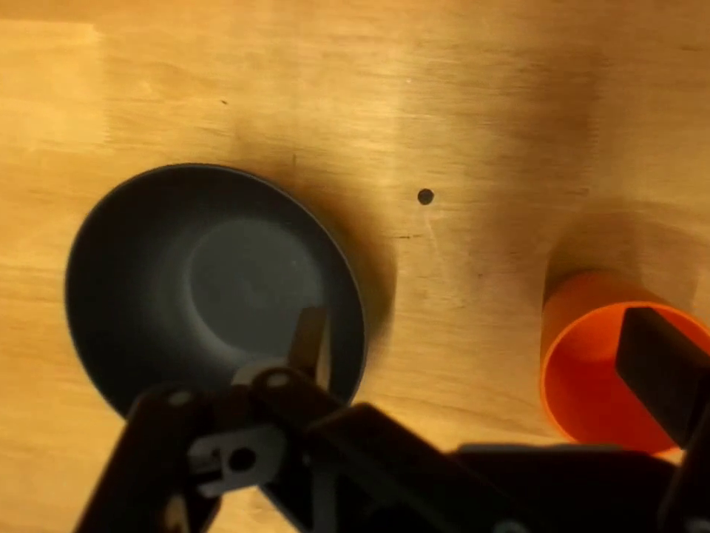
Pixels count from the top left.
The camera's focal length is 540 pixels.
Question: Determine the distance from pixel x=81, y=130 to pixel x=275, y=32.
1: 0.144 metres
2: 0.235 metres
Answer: 1

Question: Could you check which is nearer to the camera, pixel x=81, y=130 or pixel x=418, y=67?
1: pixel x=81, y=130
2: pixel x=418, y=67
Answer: 2

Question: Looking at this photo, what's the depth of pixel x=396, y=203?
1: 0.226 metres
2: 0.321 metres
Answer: 2

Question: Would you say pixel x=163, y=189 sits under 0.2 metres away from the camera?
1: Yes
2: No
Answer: 2

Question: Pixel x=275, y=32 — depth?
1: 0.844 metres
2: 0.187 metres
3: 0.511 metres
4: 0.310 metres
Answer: 4

